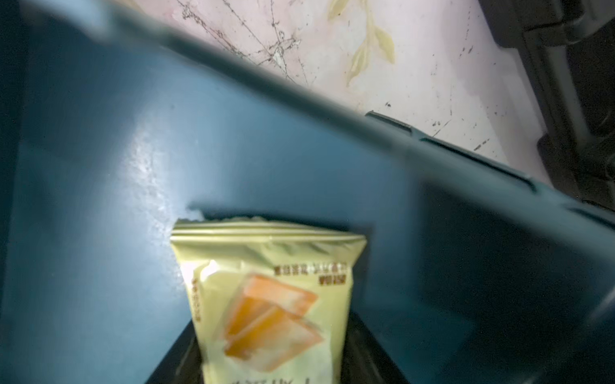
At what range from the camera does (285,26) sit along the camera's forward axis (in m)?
0.194

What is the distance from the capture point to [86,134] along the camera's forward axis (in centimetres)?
6.3

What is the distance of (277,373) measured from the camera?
0.077 m

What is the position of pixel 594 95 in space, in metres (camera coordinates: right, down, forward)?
(0.221, -0.071, 0.240)

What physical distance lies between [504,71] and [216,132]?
26.5cm

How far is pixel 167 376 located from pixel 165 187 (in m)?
0.045

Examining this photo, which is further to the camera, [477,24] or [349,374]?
[477,24]

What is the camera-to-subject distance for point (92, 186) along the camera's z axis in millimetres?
69

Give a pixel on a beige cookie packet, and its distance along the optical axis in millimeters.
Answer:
[267,314], 73 millimeters

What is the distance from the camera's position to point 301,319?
75mm

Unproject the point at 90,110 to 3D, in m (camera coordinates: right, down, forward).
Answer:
(-0.055, -0.019, 0.061)

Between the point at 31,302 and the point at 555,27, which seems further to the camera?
the point at 555,27

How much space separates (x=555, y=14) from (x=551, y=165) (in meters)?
0.144

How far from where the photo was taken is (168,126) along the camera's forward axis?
0.067m

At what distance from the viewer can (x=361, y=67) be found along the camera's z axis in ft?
0.712

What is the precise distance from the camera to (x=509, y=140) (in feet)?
0.885

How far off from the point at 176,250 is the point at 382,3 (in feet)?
0.709

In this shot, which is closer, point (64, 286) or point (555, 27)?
point (64, 286)
